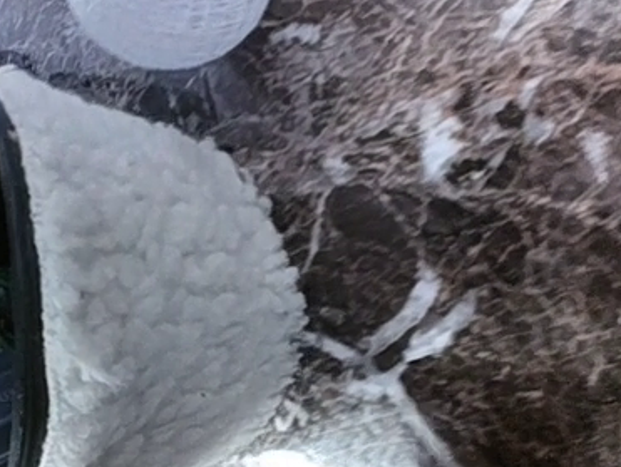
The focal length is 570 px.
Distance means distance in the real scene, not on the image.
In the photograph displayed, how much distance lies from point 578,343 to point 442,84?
0.177 feet

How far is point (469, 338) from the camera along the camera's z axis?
103 millimetres

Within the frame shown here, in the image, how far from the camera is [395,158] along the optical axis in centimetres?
11.4

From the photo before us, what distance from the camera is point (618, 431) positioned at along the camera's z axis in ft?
0.28

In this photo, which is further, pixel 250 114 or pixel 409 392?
pixel 250 114

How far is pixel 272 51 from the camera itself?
0.14m

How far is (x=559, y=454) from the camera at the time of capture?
91 millimetres

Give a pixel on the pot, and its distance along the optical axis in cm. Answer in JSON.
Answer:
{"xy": [158, 298], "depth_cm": 9.4}

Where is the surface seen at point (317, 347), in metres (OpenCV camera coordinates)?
(0.002, 0.025, 0.126)

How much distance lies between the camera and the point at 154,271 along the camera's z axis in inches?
3.68

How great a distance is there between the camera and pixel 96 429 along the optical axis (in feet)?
0.28

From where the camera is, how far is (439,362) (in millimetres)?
107

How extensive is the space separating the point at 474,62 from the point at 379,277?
46 millimetres

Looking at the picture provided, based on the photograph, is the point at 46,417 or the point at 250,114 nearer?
the point at 46,417

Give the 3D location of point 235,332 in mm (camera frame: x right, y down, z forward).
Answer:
(-15, 19, 111)

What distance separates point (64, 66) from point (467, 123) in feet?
0.55

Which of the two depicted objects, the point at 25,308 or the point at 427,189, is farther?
the point at 427,189

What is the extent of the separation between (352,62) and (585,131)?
5.3cm
